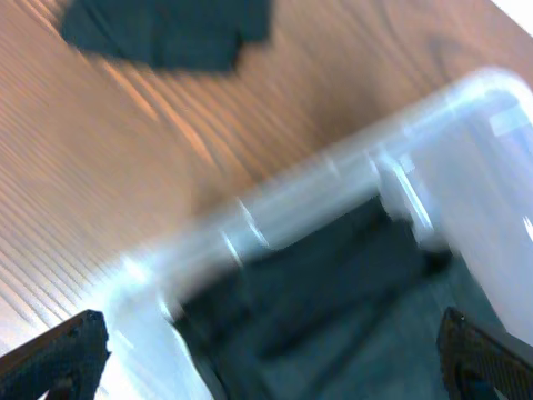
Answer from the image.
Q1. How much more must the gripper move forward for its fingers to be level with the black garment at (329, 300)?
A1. 5.9 in in the pointing direction.

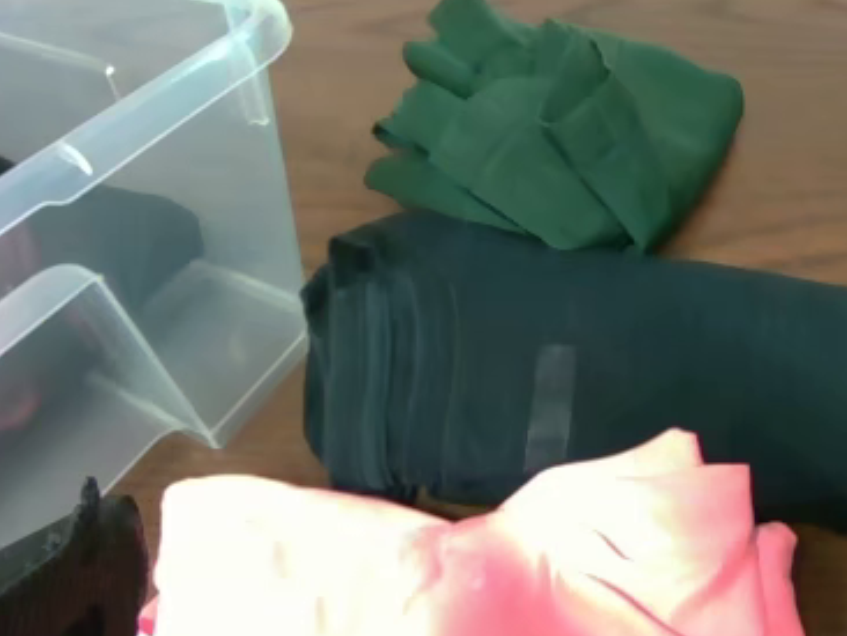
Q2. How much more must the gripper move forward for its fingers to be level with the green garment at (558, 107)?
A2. 9.2 in in the pointing direction.

